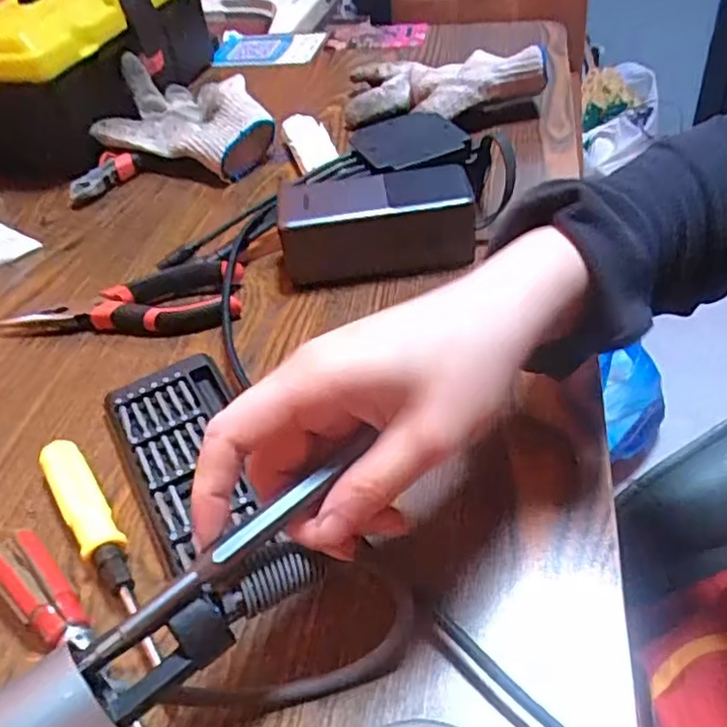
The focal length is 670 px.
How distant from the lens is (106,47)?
61.3 cm

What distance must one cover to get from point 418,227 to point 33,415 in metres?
0.264

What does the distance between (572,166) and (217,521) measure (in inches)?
17.88

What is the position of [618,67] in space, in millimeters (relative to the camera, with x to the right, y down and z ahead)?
(585, -680, 1509)

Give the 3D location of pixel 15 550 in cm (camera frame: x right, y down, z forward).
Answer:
(-15.6, 8.4, 31.1)

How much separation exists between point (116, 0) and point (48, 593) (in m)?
0.546

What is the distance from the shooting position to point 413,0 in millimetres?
1278

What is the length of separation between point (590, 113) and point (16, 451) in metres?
1.470

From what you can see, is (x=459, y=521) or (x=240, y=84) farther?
(x=240, y=84)

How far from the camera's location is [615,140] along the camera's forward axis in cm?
148.8

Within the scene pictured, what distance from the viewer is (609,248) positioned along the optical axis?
0.841ft

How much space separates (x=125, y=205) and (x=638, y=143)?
127.7cm

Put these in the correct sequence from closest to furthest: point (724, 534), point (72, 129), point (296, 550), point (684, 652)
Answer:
point (296, 550) < point (684, 652) < point (724, 534) < point (72, 129)

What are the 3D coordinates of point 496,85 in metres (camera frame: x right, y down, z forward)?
(0.115, -0.240, 0.574)

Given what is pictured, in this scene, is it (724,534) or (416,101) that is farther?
(416,101)

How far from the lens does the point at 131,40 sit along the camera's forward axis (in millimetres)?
639

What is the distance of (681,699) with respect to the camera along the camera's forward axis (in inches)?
15.07

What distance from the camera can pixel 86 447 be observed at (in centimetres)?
38.2

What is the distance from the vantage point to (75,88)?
0.580m

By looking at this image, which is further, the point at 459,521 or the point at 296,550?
the point at 459,521

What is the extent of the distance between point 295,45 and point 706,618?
72.7cm

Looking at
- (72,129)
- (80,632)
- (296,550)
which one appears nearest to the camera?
(296,550)

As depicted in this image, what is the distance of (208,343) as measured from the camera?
0.438 meters
